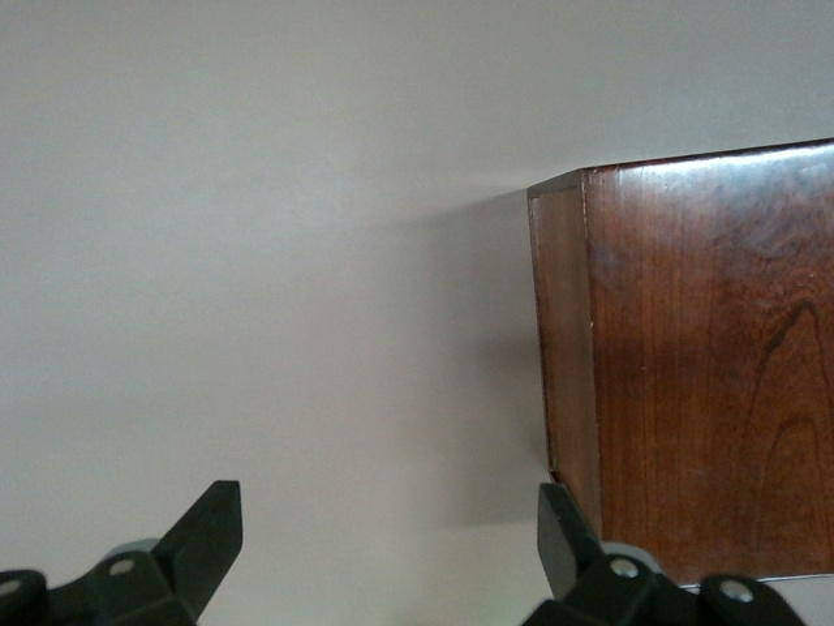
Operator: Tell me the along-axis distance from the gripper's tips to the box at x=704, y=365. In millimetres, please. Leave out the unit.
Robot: 216
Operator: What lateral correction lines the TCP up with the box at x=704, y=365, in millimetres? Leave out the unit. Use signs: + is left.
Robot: -223
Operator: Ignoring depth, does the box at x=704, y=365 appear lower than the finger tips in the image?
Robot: no
